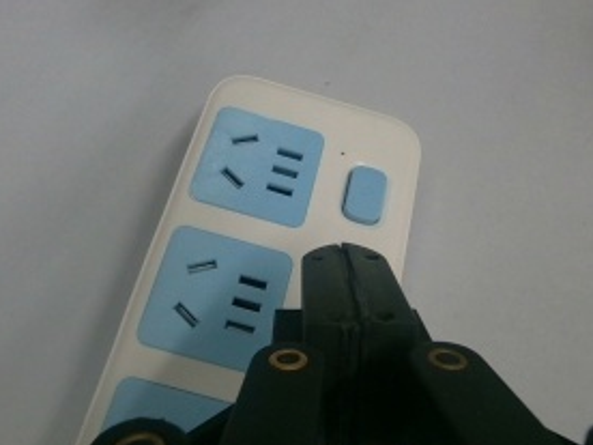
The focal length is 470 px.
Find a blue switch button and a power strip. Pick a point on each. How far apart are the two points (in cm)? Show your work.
Blue switch button: at (364, 194), depth ≈ 14.0 cm
Power strip: at (297, 177), depth ≈ 14.0 cm
Difference across the image ≈ 2.1 cm
Depth difference = 14.0 − 14.0 = 0.0 cm
Straight-line distance = √(difference across the image² + depth difference²) = √(2.1² + 0.0²) = 2.1 cm
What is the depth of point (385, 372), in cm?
7.8
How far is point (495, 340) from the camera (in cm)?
16.0
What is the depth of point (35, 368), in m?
0.139
